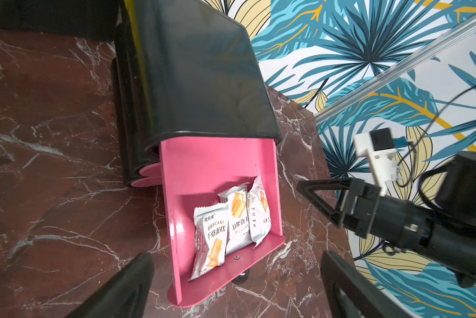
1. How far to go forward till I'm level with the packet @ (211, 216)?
approx. 9.0 cm
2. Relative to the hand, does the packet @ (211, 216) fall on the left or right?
left
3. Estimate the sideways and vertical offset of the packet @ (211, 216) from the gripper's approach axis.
left: 2.8 cm / down: 5.8 cm
